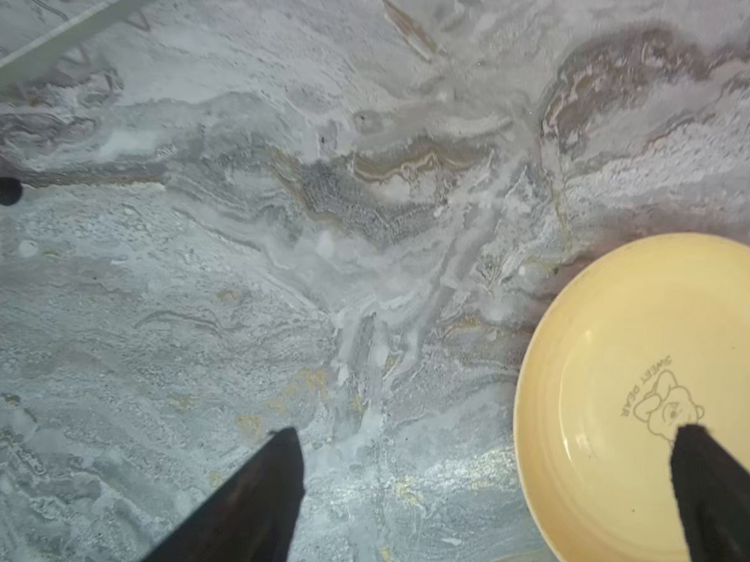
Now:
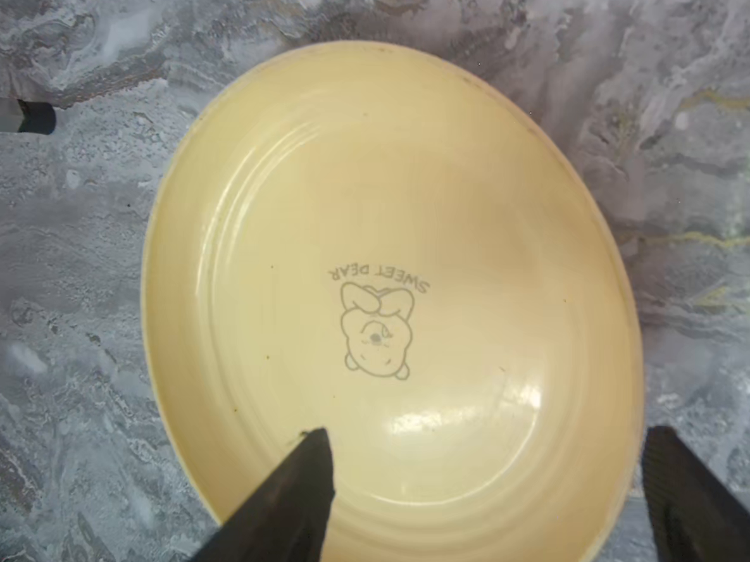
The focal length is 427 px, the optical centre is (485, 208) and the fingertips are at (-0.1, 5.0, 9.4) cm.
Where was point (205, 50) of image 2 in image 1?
[209, 171]
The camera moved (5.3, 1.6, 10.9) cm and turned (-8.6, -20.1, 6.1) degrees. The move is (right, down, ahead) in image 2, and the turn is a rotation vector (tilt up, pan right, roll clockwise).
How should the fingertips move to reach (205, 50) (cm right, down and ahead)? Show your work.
In image 1: (209, 171)
Lens distortion: small
Without the rotation = (209, 171) rotated by (8.6, 20.1, -6.1) degrees = (380, 133)
Shift in x = 380 - 205 = 175 px
Pixels from centre = 380 - 485 = -105 px
Depth = (focal length · move right - pixels from centre · move ahead) / shift = (427 · 5.3 - (-105) · 10.9) / 175 = (2263.1 - (-1144.5)) / 175 = 3407.6 / 175 = 19.5 cm
Right of the camera ≈ -12.9 cm
Down from the camera ≈ -6.8 cm
Offset = (right, down, depth) - fingertips = (-12.9, -6.8, 19.5) - (-0.1, 5.0, 9.4) = (-12.8, -11.8, 10.1) cm
Between the fingers? no
